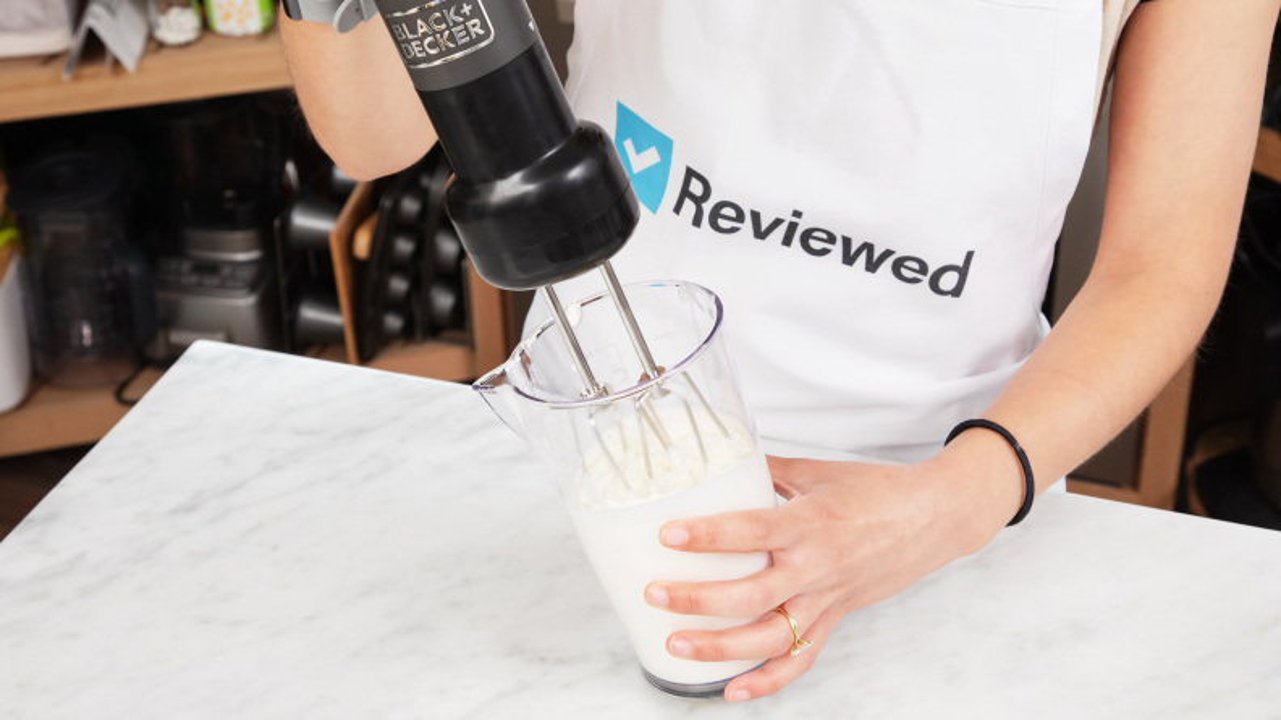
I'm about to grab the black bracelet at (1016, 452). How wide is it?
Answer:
55 mm.
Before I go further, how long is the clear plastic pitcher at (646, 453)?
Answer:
193 mm.
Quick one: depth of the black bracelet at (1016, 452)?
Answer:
900 mm.
